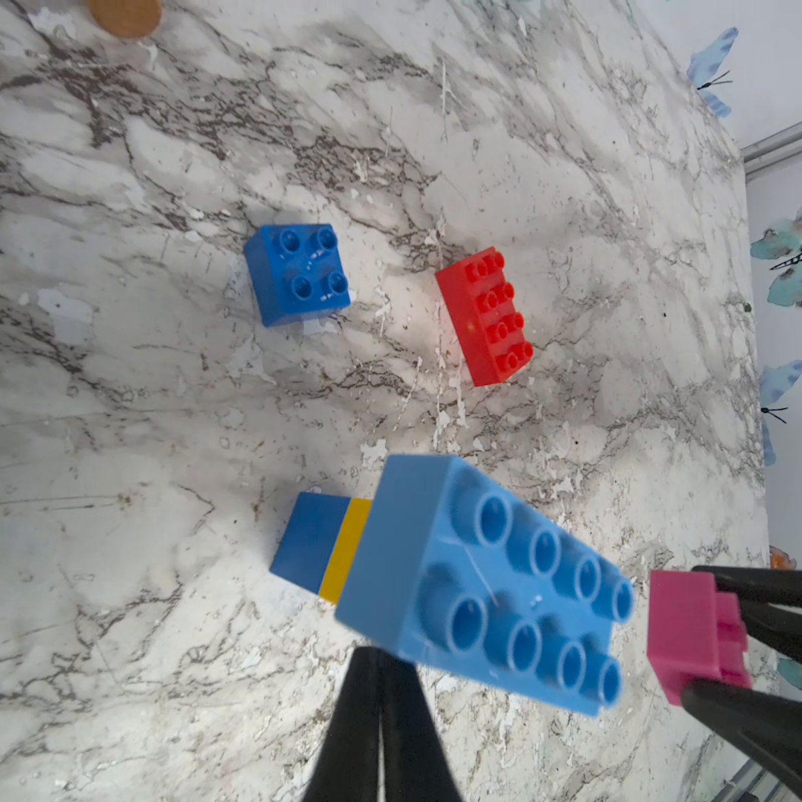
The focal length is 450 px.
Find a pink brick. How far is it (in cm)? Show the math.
Position in the image: (694, 616)
Edges: (648, 639), (746, 632)
Apparent span = sqrt((746 - 648)**2 + (639 - 632)**2) = 98 px
Physical span ~ 2.9 cm
Distance = focal length * physical span / apparent span = 450 * 2.9 / 98 = 13.3 cm
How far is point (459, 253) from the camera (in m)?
0.260
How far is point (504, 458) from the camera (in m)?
0.269
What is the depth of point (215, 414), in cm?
16.9
